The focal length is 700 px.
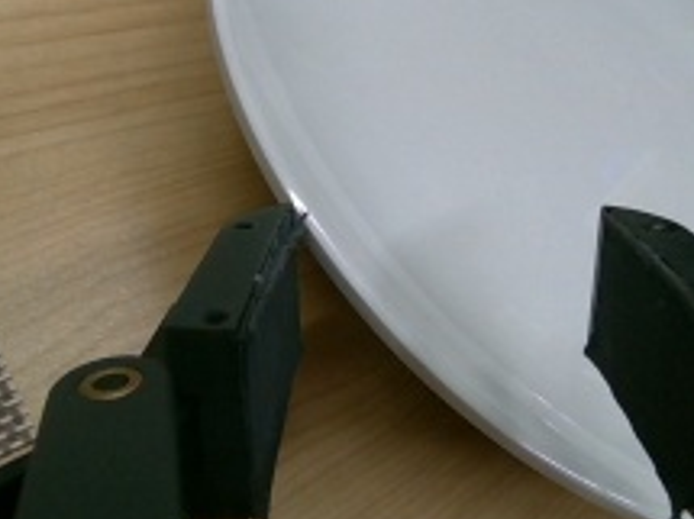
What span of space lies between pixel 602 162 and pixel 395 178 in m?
0.072

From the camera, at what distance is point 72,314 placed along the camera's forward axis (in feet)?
0.389

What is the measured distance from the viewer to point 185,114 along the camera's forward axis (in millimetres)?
147

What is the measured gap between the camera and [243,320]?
72mm

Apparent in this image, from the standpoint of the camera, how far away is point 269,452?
0.263 feet

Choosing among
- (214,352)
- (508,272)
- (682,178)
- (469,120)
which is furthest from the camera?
(682,178)

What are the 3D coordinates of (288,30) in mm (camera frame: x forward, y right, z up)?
(147, -12, 49)

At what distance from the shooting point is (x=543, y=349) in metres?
0.139

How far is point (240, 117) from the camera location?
0.360 feet

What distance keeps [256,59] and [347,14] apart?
0.042 meters

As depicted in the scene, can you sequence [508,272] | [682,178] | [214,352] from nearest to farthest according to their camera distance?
[214,352]
[508,272]
[682,178]

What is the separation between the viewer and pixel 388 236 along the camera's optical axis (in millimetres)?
133

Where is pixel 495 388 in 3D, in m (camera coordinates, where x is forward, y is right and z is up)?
(0.112, 0.024, -0.021)

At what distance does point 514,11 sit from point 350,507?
0.142 m

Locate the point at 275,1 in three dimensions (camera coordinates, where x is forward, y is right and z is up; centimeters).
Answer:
(14.7, -1.5, 5.5)

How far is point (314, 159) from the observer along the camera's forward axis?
129mm

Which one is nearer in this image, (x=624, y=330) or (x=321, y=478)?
(x=624, y=330)

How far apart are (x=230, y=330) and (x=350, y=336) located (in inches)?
2.75

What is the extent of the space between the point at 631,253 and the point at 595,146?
4.45 inches

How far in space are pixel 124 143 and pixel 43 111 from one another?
0.050ft

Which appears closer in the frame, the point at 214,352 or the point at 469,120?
the point at 214,352

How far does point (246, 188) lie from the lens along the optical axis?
5.67 inches

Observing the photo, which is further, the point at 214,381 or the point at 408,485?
the point at 408,485
